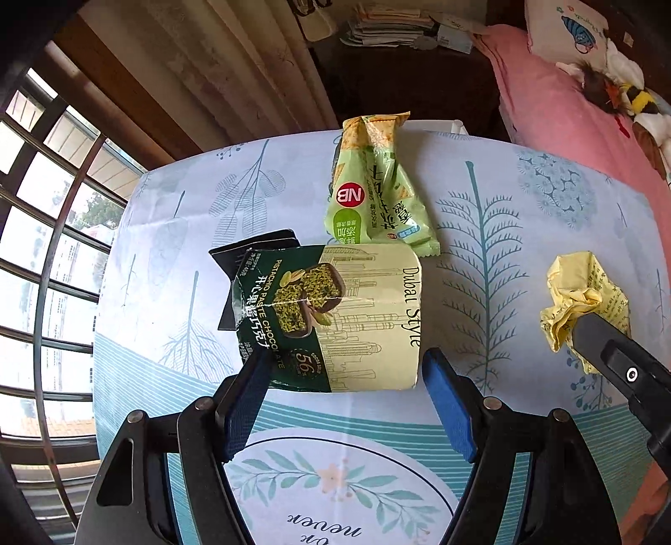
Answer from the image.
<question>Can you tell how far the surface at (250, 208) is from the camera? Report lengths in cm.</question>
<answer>20.5 cm.</answer>
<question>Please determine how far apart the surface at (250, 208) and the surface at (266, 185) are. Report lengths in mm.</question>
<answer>25 mm.</answer>
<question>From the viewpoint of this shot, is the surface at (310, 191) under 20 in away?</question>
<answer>Yes.</answer>
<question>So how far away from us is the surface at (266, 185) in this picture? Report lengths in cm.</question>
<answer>20.8 cm.</answer>
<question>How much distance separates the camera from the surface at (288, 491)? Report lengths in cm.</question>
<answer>14.0 cm.</answer>
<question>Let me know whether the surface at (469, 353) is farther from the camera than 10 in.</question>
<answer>No.</answer>
